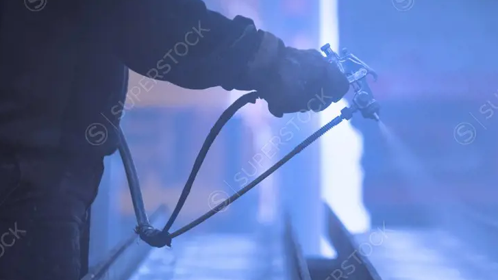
The segment joining the work glove located at <294, 78> and the black rubber hose located at <261, 176> has a length of 0.27 m.
The estimated depth of the work glove located at <294, 78> from the camera is 1.91 m.
From point <20, 233> to point <120, 20> it is 0.47 m.
